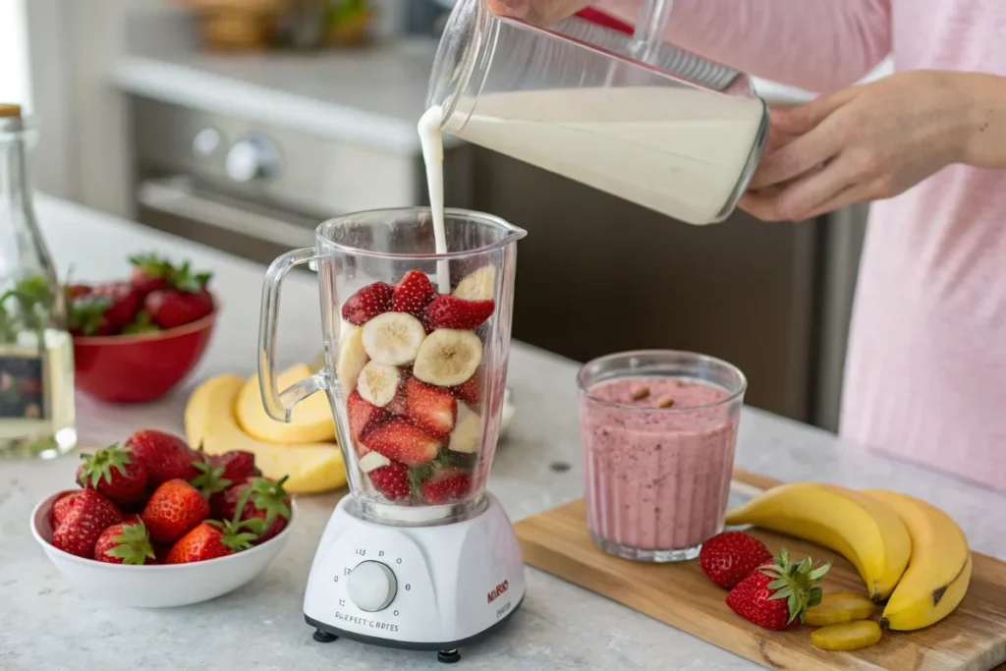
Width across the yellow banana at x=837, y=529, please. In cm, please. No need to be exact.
4cm
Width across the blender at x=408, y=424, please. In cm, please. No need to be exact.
14cm
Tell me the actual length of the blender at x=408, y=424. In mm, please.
263mm
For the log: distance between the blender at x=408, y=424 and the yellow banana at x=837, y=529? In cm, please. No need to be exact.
30cm
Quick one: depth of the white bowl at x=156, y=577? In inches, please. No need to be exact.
51in
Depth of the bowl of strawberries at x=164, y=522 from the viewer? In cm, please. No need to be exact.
131cm
